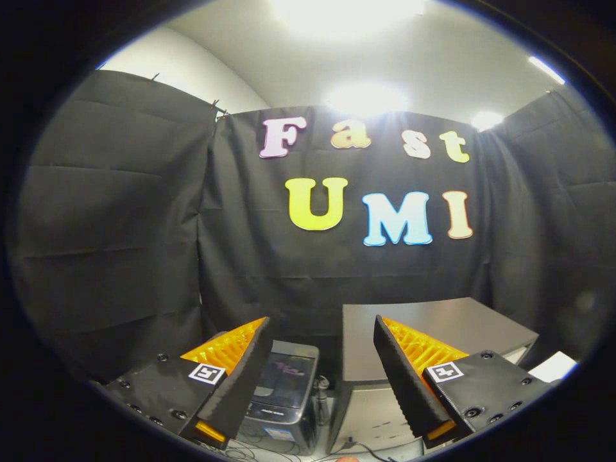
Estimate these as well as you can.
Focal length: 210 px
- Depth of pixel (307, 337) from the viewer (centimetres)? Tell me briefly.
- It's 98.7 cm away.
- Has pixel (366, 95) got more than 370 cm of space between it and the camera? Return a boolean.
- False
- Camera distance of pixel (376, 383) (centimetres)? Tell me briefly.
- Looks like 19.3 cm.
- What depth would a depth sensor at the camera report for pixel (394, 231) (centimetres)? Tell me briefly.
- 99.7 cm from the camera.
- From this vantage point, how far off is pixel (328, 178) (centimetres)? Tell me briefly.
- Maybe 110.3 cm.
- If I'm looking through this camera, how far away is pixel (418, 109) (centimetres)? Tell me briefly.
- It's 221.9 cm away.
